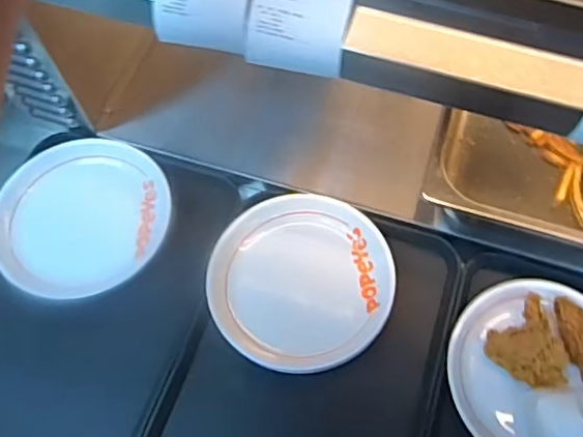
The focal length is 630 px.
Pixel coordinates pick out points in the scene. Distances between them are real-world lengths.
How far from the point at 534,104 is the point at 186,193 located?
0.504 m

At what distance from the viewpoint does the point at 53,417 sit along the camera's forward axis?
2.479 feet

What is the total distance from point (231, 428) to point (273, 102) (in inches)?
16.58

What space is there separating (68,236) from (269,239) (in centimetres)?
25.5

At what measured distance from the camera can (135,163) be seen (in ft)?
2.805

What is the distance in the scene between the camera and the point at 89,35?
799mm

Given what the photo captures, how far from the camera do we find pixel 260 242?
0.769 meters

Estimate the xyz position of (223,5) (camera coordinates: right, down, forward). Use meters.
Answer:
(-0.053, -0.172, 0.502)

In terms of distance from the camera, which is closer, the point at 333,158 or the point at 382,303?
the point at 382,303

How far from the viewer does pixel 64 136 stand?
0.868m

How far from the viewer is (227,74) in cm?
87.2

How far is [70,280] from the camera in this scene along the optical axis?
0.802m

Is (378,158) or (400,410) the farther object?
(378,158)

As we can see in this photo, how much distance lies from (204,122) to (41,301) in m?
0.303

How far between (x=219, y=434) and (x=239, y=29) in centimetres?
45.0

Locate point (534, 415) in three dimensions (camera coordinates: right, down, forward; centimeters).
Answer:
(27.1, 21.7, 68.1)

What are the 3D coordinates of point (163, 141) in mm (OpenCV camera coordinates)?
(-170, -107, 868)

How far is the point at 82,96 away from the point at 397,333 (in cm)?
50.1

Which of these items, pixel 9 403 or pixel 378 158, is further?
pixel 378 158

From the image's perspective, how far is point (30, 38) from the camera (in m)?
0.727

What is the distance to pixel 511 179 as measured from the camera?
31.90 inches
